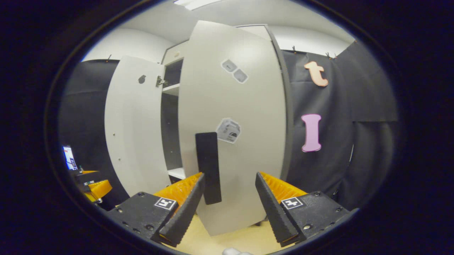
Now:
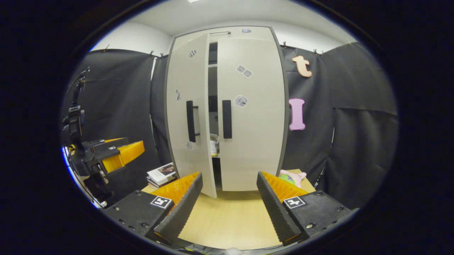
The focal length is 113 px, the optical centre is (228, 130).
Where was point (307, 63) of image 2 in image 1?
[321, 69]
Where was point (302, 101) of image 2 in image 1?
[318, 117]
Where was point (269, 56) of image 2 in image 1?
[265, 60]
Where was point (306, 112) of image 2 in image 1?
[322, 130]
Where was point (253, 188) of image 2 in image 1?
[242, 222]
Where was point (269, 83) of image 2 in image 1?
[264, 99]
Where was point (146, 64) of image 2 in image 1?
hidden
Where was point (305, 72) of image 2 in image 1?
[320, 80]
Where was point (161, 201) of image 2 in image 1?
on the gripper
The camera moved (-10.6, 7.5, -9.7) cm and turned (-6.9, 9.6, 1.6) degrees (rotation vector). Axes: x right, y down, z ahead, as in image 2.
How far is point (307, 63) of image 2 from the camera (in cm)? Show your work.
Match in image 1: (321, 69)
Lens distortion: too large to triangulate
Estimated depth ≈ 68.0 cm
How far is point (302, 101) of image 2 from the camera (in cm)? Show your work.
Match in image 1: (318, 117)
Lens distortion: too large to triangulate
Estimated depth ≈ 79.2 cm
